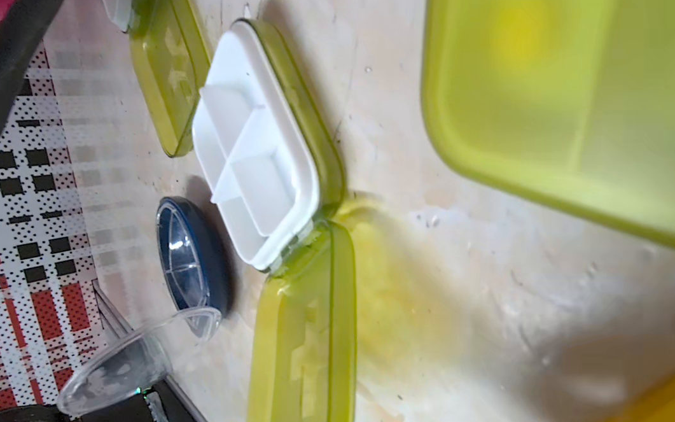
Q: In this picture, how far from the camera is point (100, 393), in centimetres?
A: roughly 19.5 cm
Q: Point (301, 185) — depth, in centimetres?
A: roughly 13.7 cm
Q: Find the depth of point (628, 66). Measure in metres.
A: roughly 0.056 m
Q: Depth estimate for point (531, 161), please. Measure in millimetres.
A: roughly 69 mm
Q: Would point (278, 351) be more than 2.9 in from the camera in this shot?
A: yes
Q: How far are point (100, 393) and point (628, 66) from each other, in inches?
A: roughly 8.7 in
